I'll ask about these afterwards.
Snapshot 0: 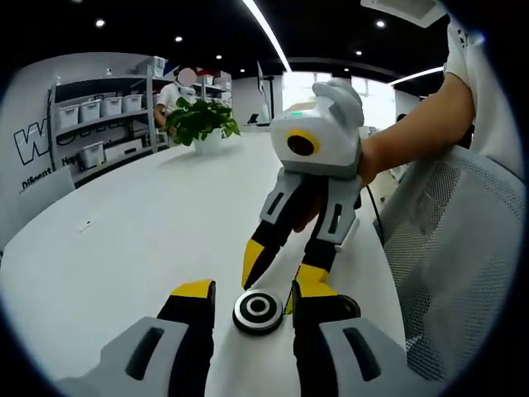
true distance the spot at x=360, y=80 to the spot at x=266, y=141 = 201 inches.
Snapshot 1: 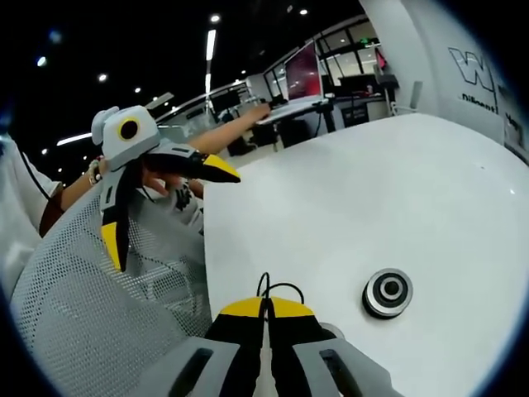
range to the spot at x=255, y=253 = 8 inches.
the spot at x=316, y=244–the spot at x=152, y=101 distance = 185 inches.
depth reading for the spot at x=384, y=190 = 8 inches.
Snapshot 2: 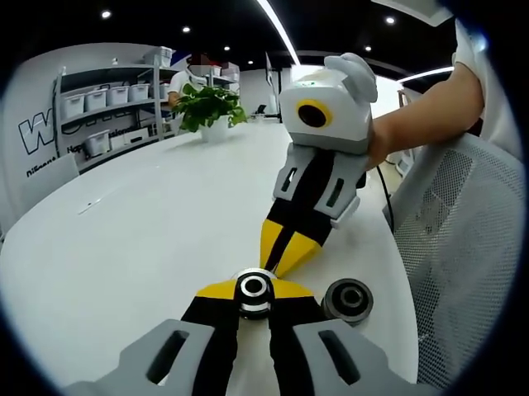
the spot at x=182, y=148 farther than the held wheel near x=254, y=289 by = 23 inches.
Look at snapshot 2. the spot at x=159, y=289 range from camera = 5 inches.
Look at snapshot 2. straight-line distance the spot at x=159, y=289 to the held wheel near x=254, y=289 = 4 inches.
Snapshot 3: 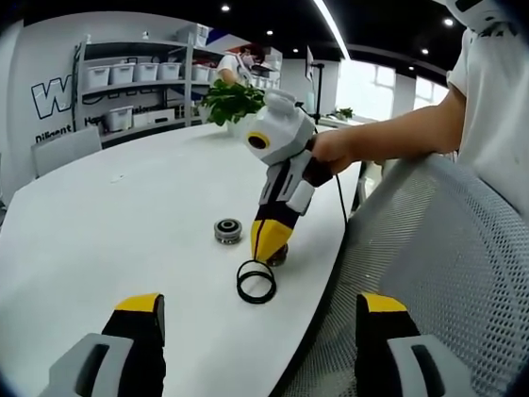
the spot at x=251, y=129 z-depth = 9 inches.
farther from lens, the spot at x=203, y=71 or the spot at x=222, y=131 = The spot at x=203, y=71.
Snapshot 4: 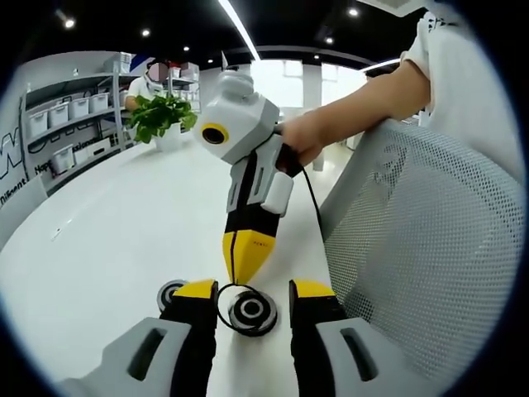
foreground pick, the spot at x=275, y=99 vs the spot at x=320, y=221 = The spot at x=320, y=221.
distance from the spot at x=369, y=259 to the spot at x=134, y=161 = 35 inches.
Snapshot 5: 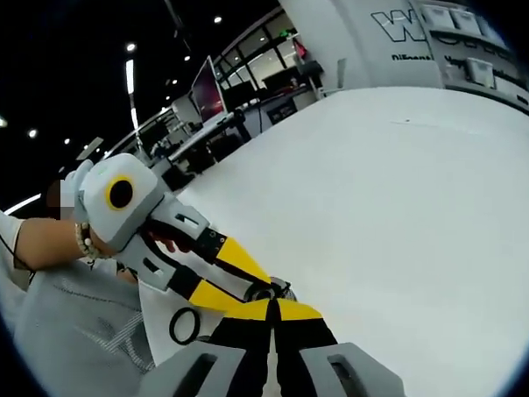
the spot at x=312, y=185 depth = 10 inches.
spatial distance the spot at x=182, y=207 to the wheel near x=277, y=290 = 4 inches.
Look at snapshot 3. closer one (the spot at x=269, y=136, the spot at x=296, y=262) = The spot at x=269, y=136.
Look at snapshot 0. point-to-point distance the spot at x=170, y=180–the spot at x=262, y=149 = 19 inches.
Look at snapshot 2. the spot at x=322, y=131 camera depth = 5 inches.
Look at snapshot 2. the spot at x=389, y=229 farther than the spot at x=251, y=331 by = 4 inches.
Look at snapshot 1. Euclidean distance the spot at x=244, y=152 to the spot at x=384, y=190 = 124 inches.
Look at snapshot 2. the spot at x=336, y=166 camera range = 5 inches.
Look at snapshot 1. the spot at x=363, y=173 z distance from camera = 11 inches.
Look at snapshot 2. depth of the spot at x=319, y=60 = 146 inches.
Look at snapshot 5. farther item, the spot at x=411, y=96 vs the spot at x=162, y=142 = The spot at x=162, y=142.
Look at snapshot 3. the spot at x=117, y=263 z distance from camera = 9 inches.
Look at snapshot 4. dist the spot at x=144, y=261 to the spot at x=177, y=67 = 162 inches.
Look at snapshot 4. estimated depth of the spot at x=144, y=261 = 7 inches.
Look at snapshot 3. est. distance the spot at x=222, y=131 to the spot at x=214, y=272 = 42 inches.
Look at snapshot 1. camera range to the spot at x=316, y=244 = 7 inches.
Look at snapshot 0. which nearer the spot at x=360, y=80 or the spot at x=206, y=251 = The spot at x=206, y=251.
